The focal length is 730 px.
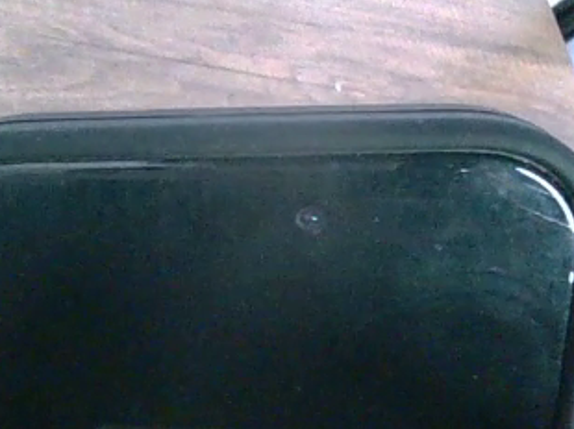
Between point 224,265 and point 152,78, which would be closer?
point 224,265

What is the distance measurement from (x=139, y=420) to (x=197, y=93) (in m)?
0.351

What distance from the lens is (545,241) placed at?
7.7 cm

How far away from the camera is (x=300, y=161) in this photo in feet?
0.247

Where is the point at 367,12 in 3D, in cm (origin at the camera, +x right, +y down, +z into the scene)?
(5.9, -15.0, 54.5)

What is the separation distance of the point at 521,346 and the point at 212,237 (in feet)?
0.119

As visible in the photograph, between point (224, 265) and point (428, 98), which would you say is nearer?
point (224, 265)

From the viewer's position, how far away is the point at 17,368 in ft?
0.261

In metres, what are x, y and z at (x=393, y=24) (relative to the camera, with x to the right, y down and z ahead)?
(0.080, -0.143, 0.556)

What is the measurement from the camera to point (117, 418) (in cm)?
8.1

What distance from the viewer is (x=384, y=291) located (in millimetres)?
79

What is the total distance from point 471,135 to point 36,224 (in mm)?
46

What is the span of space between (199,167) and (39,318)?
25 millimetres

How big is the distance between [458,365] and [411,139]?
26 millimetres

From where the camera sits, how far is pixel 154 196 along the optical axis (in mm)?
76

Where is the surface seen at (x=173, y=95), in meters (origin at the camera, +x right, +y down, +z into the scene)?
(-0.064, -0.067, 0.408)

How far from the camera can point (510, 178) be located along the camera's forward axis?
7.5cm

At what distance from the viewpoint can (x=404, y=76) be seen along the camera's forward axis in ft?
1.765

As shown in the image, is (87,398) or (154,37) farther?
(154,37)

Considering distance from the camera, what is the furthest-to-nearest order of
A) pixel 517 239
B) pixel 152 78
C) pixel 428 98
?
pixel 428 98 > pixel 152 78 > pixel 517 239

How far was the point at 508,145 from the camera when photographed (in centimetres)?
7.5

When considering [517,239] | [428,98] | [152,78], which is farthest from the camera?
[428,98]
